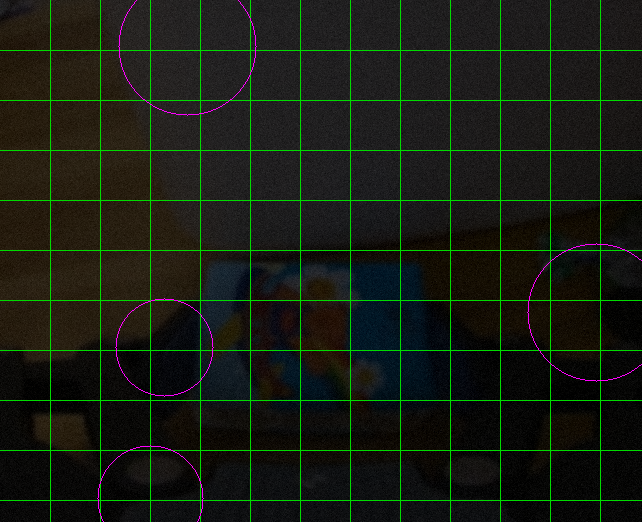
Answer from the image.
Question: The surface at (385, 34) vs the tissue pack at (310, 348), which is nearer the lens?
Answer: surface at (385, 34)

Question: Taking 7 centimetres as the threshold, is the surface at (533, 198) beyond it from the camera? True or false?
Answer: True

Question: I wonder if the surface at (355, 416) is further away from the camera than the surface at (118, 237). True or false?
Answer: False

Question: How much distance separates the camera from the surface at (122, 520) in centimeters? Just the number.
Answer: 5.5

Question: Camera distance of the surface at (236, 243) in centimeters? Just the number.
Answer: 16.7

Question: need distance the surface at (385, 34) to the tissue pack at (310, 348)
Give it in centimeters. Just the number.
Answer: 7.6

